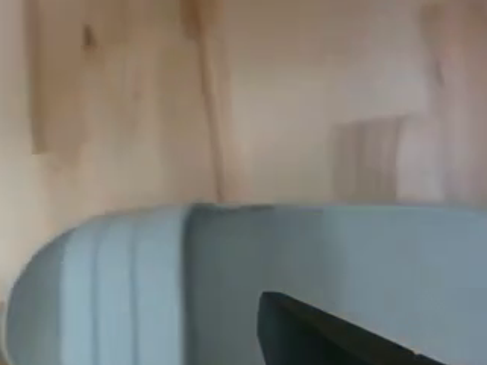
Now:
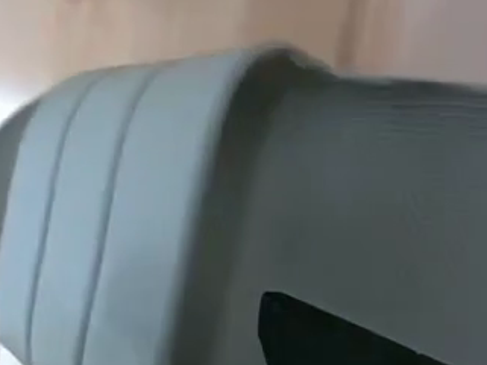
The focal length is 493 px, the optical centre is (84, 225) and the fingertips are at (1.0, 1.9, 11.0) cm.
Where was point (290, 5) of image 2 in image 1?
[186, 173]
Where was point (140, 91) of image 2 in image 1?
[136, 226]
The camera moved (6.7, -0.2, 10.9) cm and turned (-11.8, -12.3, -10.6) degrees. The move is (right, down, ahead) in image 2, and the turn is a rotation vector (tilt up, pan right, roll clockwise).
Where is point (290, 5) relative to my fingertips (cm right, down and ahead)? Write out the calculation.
Match in image 1: (186, 173)
Lens distortion: small
Without the rotation = (186, 173) rotated by (11.8, 12.3, 10.6) degrees = (329, 92)
Shift in y = 92 - 5 = 87 px
Pixels from centre = 92 - 225 = -133 px
Depth = (focal length × move down - pixels from centre × move ahead) / shift = (493 × (-0.2) - (-133) × 10.9) / 87 = (-98.6 - (-1449.7)) / 87 = 1351.1 / 87 = 15.5 cm
Right of the camera = (x - centre x) × depth / focal length = (290 - 84) × 15.5 / 493 = 6.5 cm
Down from the camera = (y - centre y) × depth / focal length = (5 - 225) × 15.5 / 493 = -6.9 cm
Offset = (right, down, depth) - fingertips = (6.5, -6.9, 15.5) - (1.0, 1.9, 11.0) = (5.5, -8.8, 4.5) cm
Would the fingertips close on that exact spot? no
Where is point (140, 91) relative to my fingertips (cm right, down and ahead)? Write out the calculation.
Match in image 1: (136, 226)
Lens distortion: small
Without the rotation = (136, 226) rotated by (11.8, 12.3, 10.6) degrees = (258, 141)
Shift in x = 258 - 140 = 118 px
Pixels from centre = 258 - 84 = 174 px
Depth = (focal length × move right - pixels from centre × move ahead) / shift = (493 × 6.7 - 174 × 10.9) / 118 = (3303.1 - 1896.6) / 118 = 1406.5 / 118 = 11.9 cm
Right of the camera = (x - centre x) × depth / focal length = (140 - 84) × 11.9 / 493 = 1.4 cm
Down from the camera = (y - centre y) × depth / focal length = (91 - 225) × 11.9 / 493 = -3.2 cm
Offset = (right, down, depth) - fingertips = (1.4, -3.2, 11.9) - (1.0, 1.9, 11.0) = (0.4, -5.1, 0.9) cm
Would the fingertips close on that exact spot? no
